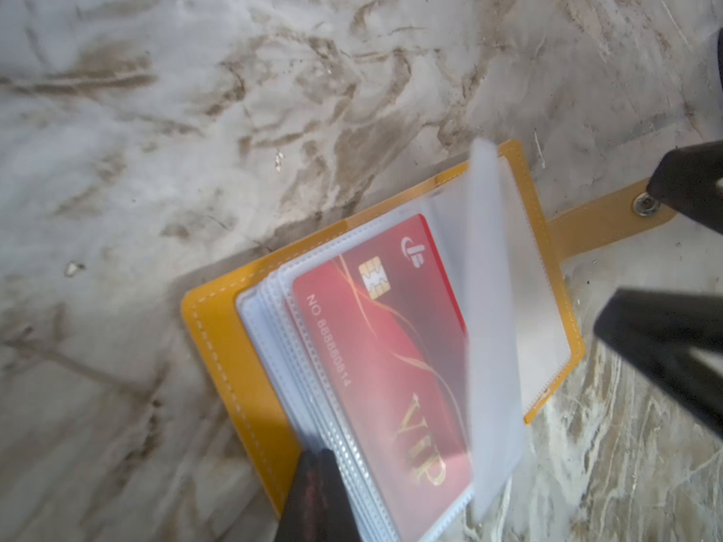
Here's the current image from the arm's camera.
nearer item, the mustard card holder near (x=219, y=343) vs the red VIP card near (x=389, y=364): the mustard card holder
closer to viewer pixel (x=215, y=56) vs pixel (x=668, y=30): pixel (x=215, y=56)
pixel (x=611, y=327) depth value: 9.2 cm
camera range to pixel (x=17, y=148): 6.8 cm
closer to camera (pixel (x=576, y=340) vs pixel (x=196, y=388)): pixel (x=196, y=388)
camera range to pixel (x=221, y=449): 8.4 cm
